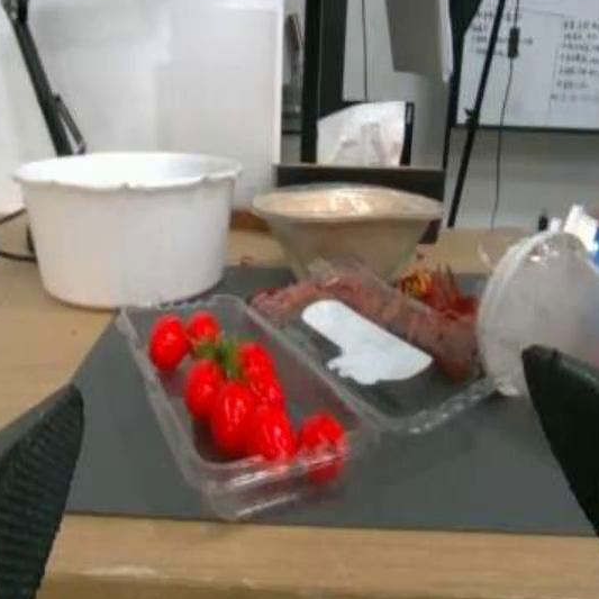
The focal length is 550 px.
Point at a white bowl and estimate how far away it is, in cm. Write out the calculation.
Position in the image: (125, 225)
Edges: (30, 230), (228, 230)
Span in the image = 228 - 30 = 198 px
Physical span ≈ 18.0 cm
Depth = focal length × physical span / span in the image = 550 × 18.0 / 198 = 50.0 cm
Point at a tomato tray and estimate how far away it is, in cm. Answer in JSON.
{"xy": [233, 413], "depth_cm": 28.7}
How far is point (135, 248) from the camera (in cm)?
46.7
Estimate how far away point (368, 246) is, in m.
0.51
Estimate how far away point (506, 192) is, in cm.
286.2
